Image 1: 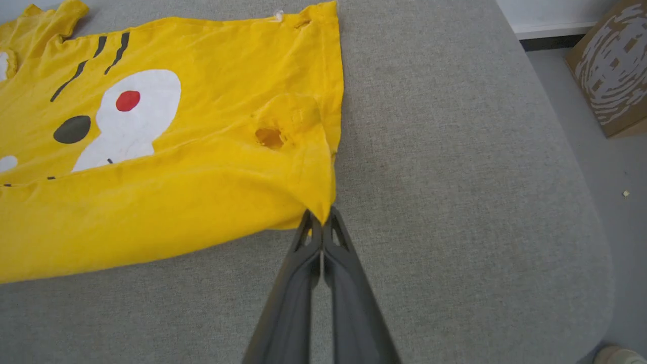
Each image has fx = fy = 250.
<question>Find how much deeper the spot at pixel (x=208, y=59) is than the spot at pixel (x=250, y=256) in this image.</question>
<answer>around 3.9 centimeters</answer>
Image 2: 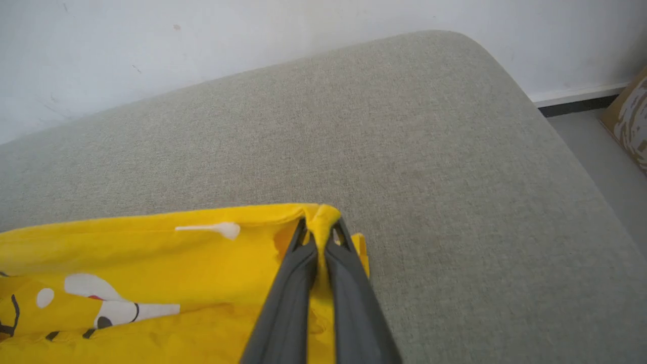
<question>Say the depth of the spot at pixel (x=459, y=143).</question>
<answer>around 22.1 centimeters</answer>
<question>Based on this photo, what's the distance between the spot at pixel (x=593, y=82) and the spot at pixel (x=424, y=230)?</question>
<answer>around 70.9 centimeters</answer>
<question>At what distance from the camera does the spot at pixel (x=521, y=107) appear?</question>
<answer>around 24.4 centimeters</answer>
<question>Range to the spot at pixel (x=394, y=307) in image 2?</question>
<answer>around 16.3 centimeters</answer>
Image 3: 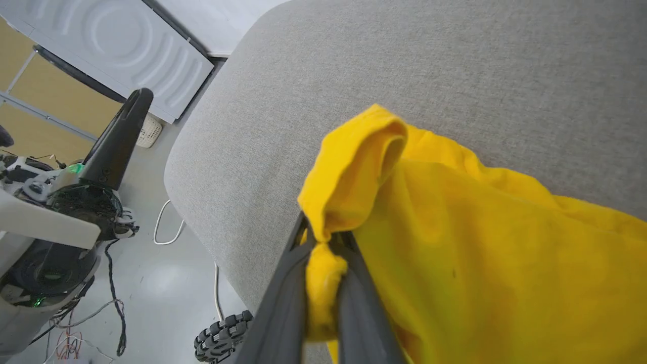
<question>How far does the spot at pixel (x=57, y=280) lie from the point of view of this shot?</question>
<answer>around 18.0 centimeters</answer>
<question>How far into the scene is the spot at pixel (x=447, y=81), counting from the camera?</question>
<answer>around 22.3 centimeters</answer>
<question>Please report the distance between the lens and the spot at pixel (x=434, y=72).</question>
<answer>around 23.5 centimeters</answer>
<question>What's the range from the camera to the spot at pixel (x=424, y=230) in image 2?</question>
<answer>around 18.4 centimeters</answer>
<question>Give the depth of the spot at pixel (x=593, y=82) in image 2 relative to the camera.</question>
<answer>around 53.9 centimeters</answer>
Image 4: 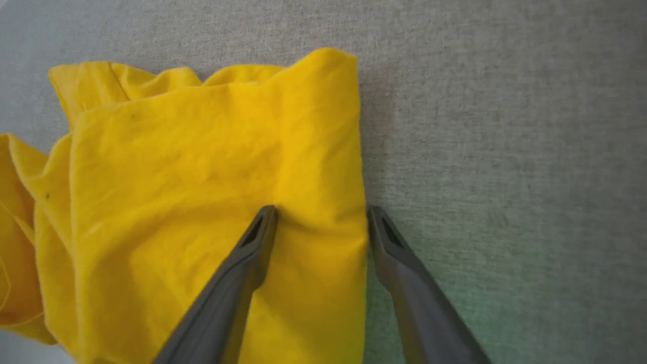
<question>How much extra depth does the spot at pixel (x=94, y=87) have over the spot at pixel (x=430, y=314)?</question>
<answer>around 7.5 centimeters</answer>
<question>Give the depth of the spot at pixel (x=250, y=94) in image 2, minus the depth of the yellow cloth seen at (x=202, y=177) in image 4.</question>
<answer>21.5 centimeters</answer>
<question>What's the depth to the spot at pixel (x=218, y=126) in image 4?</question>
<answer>around 11.2 centimeters</answer>
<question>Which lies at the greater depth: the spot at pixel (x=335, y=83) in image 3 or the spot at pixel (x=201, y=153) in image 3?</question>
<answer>the spot at pixel (x=201, y=153) in image 3</answer>
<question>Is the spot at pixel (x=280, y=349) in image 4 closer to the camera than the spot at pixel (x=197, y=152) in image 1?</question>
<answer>yes</answer>
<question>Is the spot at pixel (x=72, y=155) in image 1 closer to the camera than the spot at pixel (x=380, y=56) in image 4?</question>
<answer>no</answer>
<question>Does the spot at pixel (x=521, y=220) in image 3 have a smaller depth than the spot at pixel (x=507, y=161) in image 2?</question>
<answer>yes</answer>
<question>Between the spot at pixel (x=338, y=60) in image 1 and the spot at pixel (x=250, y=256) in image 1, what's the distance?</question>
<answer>around 17.6 centimeters</answer>
